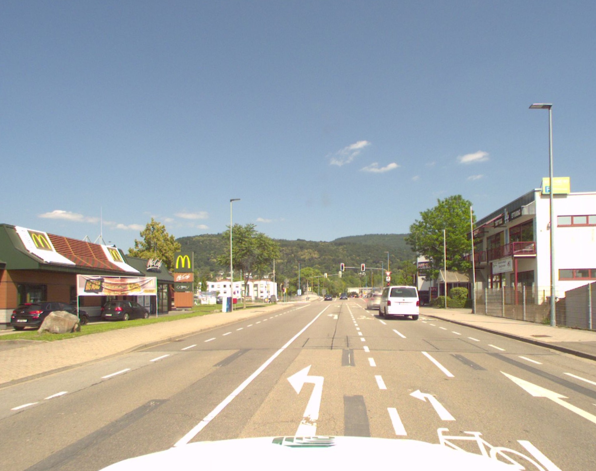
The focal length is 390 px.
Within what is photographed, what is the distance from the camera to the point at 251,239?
1650 inches

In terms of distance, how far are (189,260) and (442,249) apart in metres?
23.5

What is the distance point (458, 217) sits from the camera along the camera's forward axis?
37.7 meters

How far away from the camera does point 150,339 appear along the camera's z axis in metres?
12.9

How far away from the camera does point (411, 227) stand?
3931 cm

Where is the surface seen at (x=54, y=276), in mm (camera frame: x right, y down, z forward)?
(-14461, 2424, 22807)

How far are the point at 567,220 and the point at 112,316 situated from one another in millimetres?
33414

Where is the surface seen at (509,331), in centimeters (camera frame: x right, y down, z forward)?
(784, 354, 1397)

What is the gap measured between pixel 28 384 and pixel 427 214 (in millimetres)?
37208

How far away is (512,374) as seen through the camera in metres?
7.03

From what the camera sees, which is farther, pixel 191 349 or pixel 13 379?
pixel 191 349

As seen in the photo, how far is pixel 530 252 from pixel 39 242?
3284 cm

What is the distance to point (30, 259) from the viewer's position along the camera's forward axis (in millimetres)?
19512

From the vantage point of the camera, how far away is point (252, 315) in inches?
1025

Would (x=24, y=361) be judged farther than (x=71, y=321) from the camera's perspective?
No

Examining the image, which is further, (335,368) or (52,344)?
(52,344)

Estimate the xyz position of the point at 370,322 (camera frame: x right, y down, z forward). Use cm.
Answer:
(382, 452, 1986)

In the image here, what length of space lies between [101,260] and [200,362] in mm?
21137

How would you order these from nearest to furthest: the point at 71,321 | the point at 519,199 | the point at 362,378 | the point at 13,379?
1. the point at 362,378
2. the point at 13,379
3. the point at 71,321
4. the point at 519,199

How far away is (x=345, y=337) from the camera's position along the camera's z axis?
12.8 m

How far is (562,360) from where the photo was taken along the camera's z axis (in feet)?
28.3

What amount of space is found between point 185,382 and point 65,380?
2.51 m

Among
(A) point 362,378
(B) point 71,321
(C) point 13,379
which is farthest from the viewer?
(B) point 71,321
